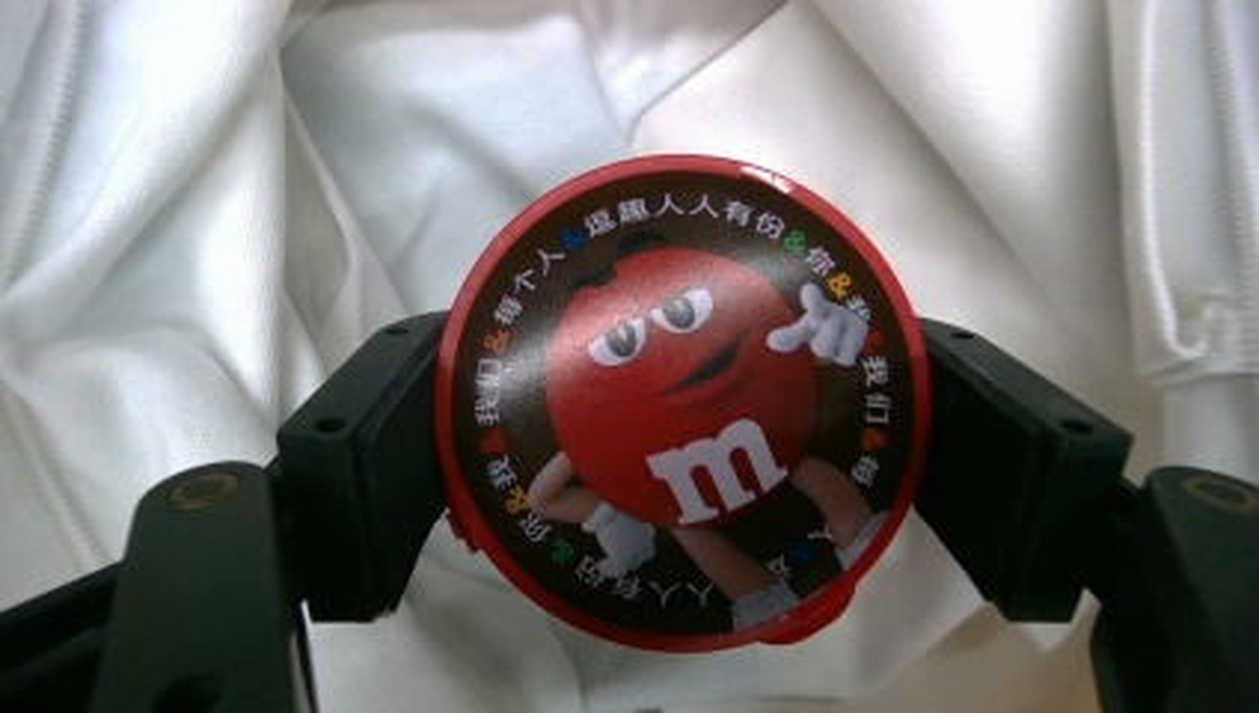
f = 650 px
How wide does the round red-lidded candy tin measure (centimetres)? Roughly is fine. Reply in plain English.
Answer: The round red-lidded candy tin is approximately 6 cm in width.
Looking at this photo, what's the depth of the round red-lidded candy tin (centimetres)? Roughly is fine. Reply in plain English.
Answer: The range from the camera to the round red-lidded candy tin is 7 cm.
